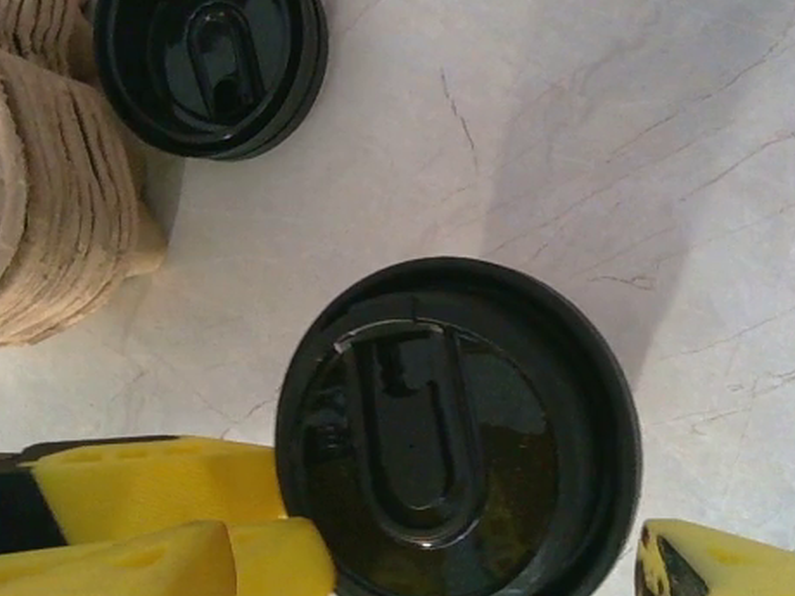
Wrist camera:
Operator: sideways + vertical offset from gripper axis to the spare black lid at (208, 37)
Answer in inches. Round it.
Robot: 4 inches left and 2 inches up
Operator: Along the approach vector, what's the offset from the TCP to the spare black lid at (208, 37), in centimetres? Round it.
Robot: 23 centimetres
